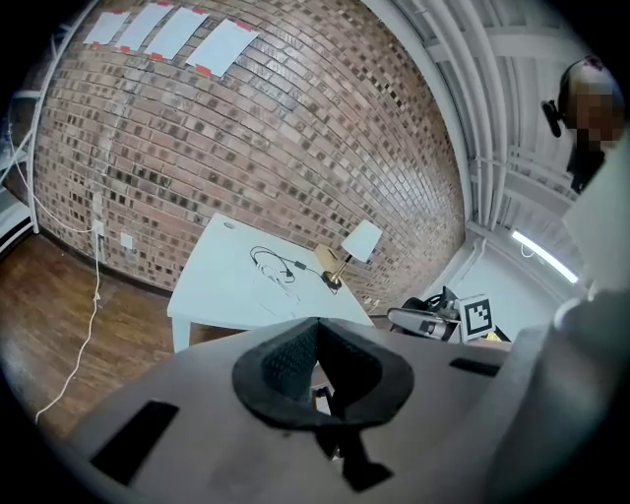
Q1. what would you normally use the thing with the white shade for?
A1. It's normally used to light up a desk or the area around it.

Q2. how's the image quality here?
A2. Strong fisheye distortion, dark corners, a bit soft

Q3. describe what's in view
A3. A fisheye wrist view of a room with a brick wall, papers taped up on it, a white table holding a lamp and a black cable, a wood floor, and part of a person at the upper right.

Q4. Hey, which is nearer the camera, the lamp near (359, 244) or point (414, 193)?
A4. The lamp near (359, 244) sits closer.

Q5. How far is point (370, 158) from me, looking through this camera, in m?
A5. Around 0.844 metres.

